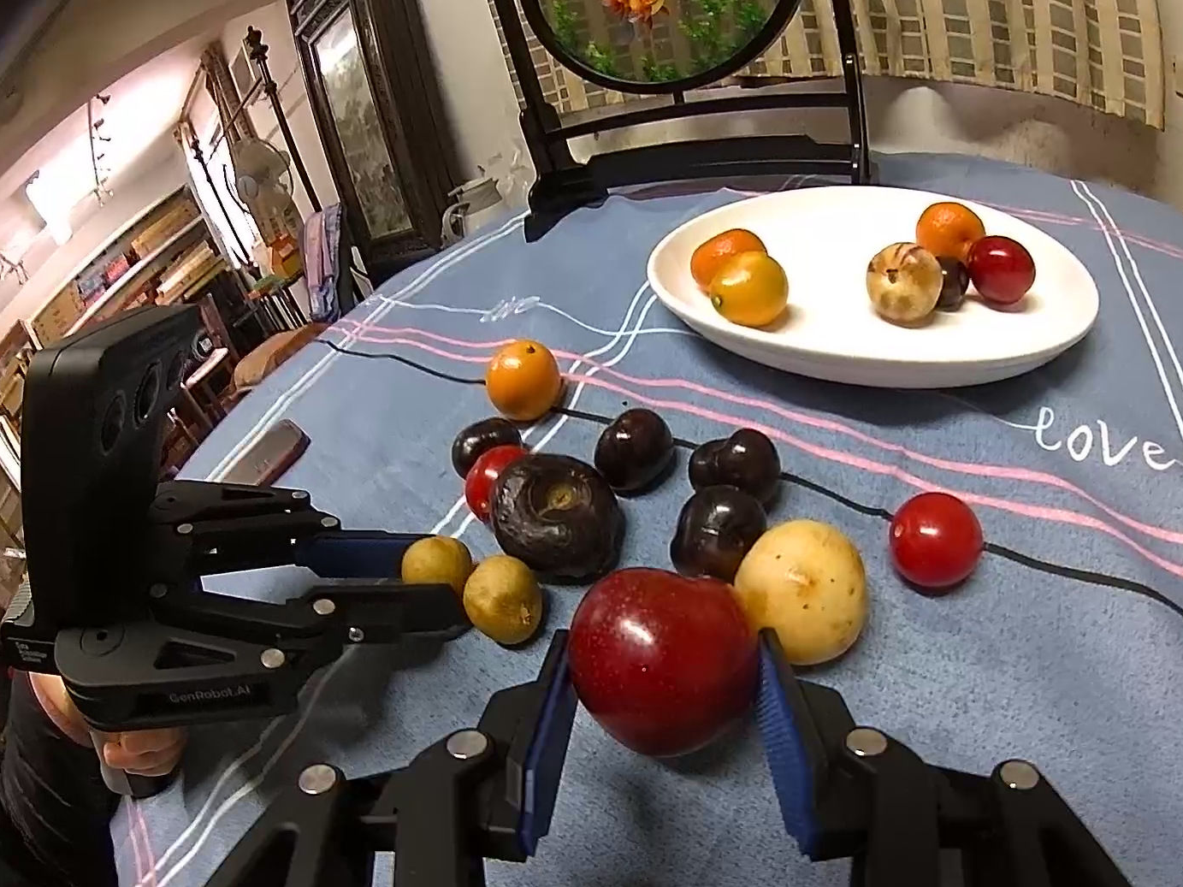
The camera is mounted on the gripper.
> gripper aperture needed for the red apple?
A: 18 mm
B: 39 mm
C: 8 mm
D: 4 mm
B: 39 mm
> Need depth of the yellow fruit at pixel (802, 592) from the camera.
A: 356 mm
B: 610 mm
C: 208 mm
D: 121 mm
D: 121 mm
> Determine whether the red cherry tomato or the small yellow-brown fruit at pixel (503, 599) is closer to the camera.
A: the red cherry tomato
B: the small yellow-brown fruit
A: the red cherry tomato
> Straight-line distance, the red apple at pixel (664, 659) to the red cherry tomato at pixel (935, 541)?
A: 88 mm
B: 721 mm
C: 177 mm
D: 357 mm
A: 88 mm
